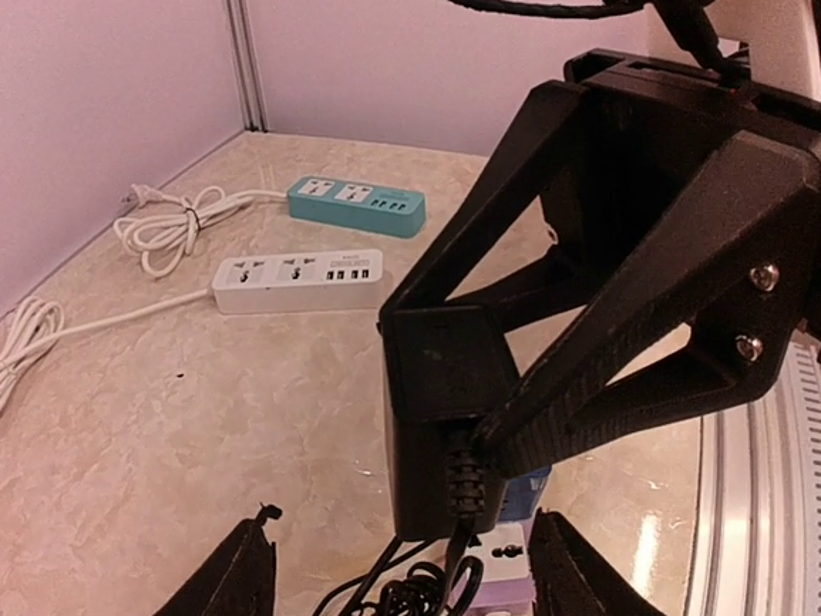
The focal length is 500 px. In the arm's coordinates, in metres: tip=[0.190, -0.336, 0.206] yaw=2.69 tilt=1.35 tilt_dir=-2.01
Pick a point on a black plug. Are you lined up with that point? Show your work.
Black plug: pixel (428, 447)
Going straight down, the gripper lands: below the image
Error right in the image ≈ 0.006 m
Error up in the image ≈ 0.012 m
Image right, in the arm's axes = (cos(yaw), sin(yaw)) = (cos(2.69), sin(2.69)) = (-0.900, 0.436)
Image up, in the arm's axes = (-sin(yaw), cos(yaw)) = (-0.436, -0.900)
Move = error right · image right + error up · image up = 0.006 · (-0.900, 0.436) + 0.012 · (-0.436, -0.900) = (-0.011, -0.008) m
Goal = tip + move = (0.190, -0.336) + (-0.011, -0.008) = (0.179, -0.344) m
Length of the move = √((-0.011)² + (-0.008)²) = 0.014 m
Lined up (within 0.02 m)? 0.014 < 0.02, so yes
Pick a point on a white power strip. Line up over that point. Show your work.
White power strip: pixel (300, 280)
Going straight down, the gripper lands: below the image
Error right in the image ≈ -0.092 m
Error up in the image ≈ 0.307 m
Image right, in the arm's axes = (cos(yaw), sin(yaw)) = (cos(2.69), sin(2.69)) = (-0.900, 0.436)
Image up, in the arm's axes = (-sin(yaw), cos(yaw)) = (-0.436, -0.900)
Move = error right · image right + error up · image up = -0.092 · (-0.900, 0.436) + 0.307 · (-0.436, -0.900) = (-0.051, -0.316) m
Goal = tip + move = (0.190, -0.336) + (-0.051, -0.316) = (0.139, -0.652) m
Length of the move = √((-0.051)² + (-0.316)²) = 0.320 m
Lined up before the move (within 0.02 m)? 0.320 ≥ 0.02, so no
